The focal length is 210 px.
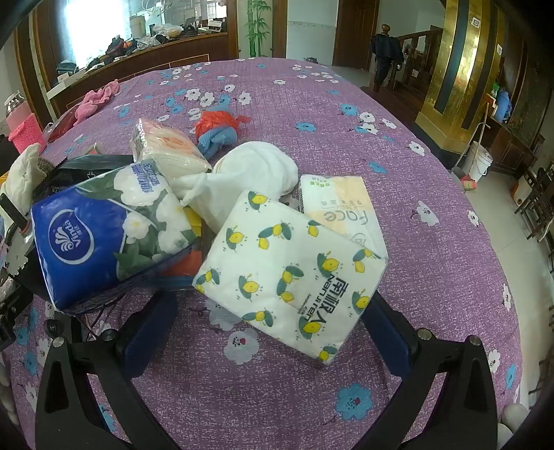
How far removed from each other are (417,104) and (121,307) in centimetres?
309.0

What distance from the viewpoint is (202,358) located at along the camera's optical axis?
90mm

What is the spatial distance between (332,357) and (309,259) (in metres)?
0.04

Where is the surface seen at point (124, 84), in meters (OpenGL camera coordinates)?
(-0.390, 0.393, -0.390)

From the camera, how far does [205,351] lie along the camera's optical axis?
0.09 metres

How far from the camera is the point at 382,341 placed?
2.88 inches

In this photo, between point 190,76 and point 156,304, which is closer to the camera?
point 156,304

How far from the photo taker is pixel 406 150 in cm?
19.3

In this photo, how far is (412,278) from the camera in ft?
0.37

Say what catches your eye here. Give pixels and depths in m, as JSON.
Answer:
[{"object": "white cloth", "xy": [249, 173], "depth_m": 0.126}, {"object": "lemon-print tissue pack", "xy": [287, 266], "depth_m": 0.084}, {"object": "blue Vinda tissue pack", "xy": [104, 235], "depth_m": 0.065}]

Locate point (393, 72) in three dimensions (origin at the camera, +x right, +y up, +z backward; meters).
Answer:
(1.850, 2.257, -2.074)

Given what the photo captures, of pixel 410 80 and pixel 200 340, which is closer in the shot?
pixel 200 340

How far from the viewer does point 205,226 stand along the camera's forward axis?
119 mm

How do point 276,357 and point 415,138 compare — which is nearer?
point 276,357

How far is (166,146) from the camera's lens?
12.9 cm

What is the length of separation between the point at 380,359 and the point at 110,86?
711mm

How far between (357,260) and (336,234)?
0.55 inches

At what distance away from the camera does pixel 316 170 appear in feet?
0.55
